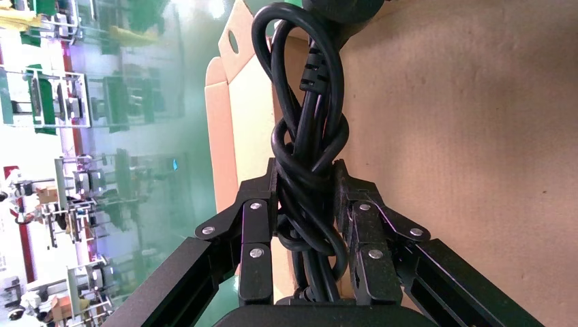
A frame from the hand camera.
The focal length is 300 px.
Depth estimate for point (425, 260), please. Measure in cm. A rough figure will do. Approximately 10 cm.
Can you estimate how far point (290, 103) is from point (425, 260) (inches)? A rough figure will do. Approximately 4 in.
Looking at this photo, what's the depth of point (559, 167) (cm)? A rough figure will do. Approximately 15 cm.
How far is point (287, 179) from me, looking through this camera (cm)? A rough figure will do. Approximately 15 cm.
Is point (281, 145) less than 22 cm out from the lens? Yes.
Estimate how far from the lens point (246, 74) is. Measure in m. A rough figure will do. Approximately 0.34 m.
